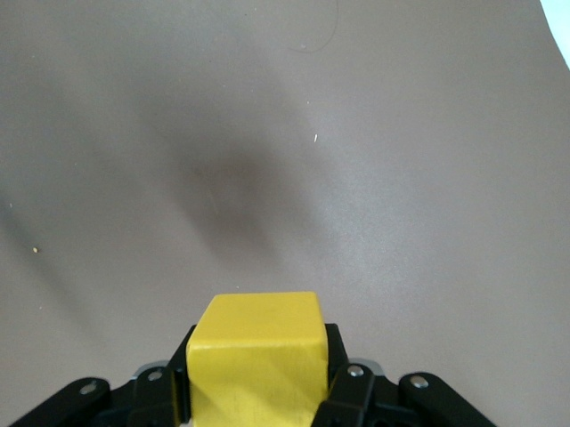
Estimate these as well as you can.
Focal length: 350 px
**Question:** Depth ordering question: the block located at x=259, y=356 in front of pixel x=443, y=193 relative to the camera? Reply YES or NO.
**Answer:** YES.

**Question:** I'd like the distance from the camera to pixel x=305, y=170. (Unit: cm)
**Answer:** 29.8 centimeters.

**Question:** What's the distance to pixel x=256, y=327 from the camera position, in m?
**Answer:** 0.129 meters.

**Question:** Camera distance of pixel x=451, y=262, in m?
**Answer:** 0.306 meters.

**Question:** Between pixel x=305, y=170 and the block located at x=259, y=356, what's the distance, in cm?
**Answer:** 20.1 centimeters.

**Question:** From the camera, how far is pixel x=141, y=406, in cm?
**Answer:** 9.3 centimeters.

